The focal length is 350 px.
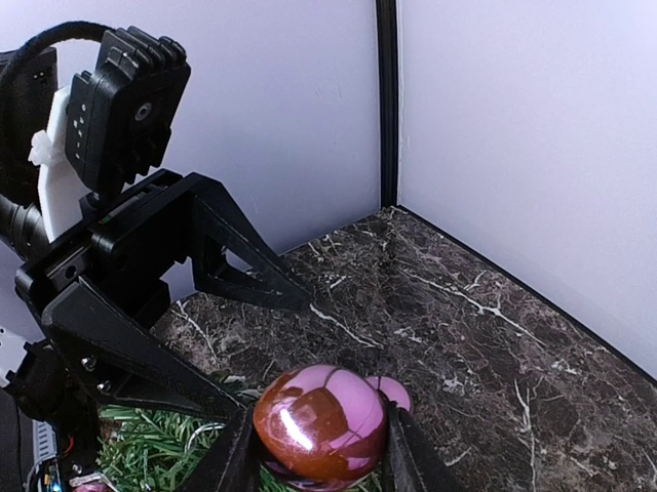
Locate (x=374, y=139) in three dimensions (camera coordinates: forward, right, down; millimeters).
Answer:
(747, 121, -237)

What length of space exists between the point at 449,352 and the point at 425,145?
1.382 ft

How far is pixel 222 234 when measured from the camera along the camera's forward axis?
163 mm

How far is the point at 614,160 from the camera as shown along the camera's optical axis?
35.8cm

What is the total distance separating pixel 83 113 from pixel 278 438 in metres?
0.10

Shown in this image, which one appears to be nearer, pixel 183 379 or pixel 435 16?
pixel 183 379

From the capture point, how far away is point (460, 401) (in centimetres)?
40.4

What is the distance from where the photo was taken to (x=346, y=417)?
7.5 cm

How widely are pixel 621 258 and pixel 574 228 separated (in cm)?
9.4

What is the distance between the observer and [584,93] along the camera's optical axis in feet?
1.18

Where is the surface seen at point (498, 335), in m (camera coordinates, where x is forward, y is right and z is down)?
(0.479, 0.274, 0.136)

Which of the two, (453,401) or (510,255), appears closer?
(453,401)

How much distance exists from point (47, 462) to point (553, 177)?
0.87 metres

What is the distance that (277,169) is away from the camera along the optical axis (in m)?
0.65

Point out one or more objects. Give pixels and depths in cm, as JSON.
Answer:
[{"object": "shiny pink ball", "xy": [320, 418], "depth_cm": 7.5}]

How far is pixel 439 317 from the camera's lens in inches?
20.63

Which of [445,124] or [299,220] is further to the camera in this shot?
[299,220]

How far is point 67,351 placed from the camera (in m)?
0.10
